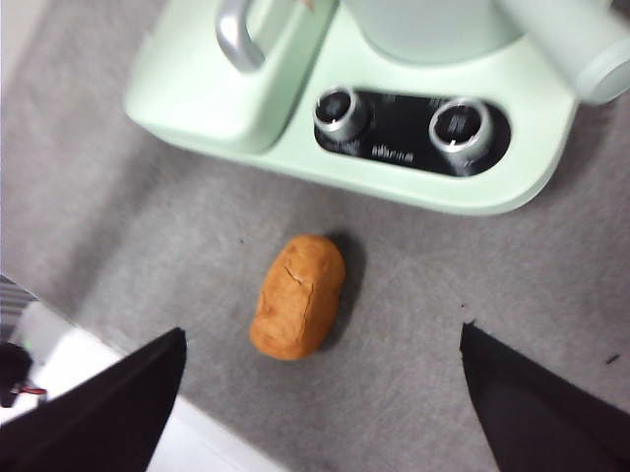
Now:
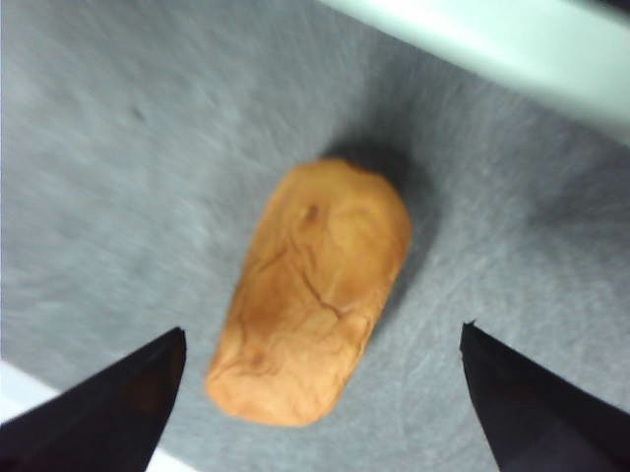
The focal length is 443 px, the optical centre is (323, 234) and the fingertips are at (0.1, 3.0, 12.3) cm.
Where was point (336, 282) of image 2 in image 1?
[299, 270]
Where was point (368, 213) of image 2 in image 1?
[315, 246]
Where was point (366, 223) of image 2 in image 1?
[314, 249]
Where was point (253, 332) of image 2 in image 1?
[268, 296]
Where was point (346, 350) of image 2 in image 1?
[303, 298]
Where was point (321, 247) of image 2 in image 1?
[294, 258]
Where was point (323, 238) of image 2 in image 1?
[295, 255]
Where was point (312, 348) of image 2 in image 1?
[290, 299]
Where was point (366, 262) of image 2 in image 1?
[311, 261]
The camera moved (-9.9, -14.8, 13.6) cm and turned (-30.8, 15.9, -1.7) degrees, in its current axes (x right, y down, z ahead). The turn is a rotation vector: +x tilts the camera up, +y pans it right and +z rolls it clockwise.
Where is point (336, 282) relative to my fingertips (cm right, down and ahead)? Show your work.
In image 1: (299, 270)
Lens distortion: small
Without the rotation = (299, 270) rotated by (30.8, -15.9, 1.7) degrees = (159, 6)
Shift in y = 6 − 282 = -276 px
Pixels from centre = 6 − 234 = -228 px
Depth = (focal length × move down − pixels from centre × move ahead) ÷ shift = (443 × (-14.8) − (-228) × 13.6) ÷ (-276) = (-6556.4 − (-3100.8)) ÷ (-276) = -3455.6 ÷ (-276) = 12.5 cm
Right of the camera = (x − centre x) × depth ÷ focal length = (336 − 323) × 12.5 ÷ 443 = 0.4 cm
Down from the camera = (y − centre y) × depth ÷ focal length = (282 − 234) × 12.5 ÷ 443 = 1.4 cm
Offset = (right, down, depth) − fingertips = (0.4, 1.4, 12.5) − (0.1, 3.0, 12.3) = (0.3, -1.6, 0.2) cm
Between the fingers? maybe
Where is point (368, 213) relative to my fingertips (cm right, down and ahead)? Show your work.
In image 1: (315, 246)
Lens distortion: small
Without the rotation = (315, 246) rotated by (30.8, -15.9, 1.7) degrees = (177, -25)
Shift in y = -25 − 213 = -238 px
Pixels from centre = -25 − 234 = -259 px
Depth = (focal length × move down − pixels from centre × move ahead) ÷ shift = (443 × (-14.8) − (-259) × 13.6) ÷ (-238) = (-6556.4 − (-3522.4)) ÷ (-238) = -3034 ÷ (-238) = 12.7 cm
Right of the camera = (x − centre x) × depth ÷ focal length = (368 − 323) × 12.7 ÷ 443 = 1.3 cm
Down from the camera = (y − centre y) × depth ÷ focal length = (213 − 234) × 12.7 ÷ 443 = -0.6 cm
Offset = (right, down, depth) − fingertips = (1.3, -0.6, 12.7) − (0.1, 3.0, 12.3) = (1.2, -3.6, 0.4) cm
Between the fingers? no
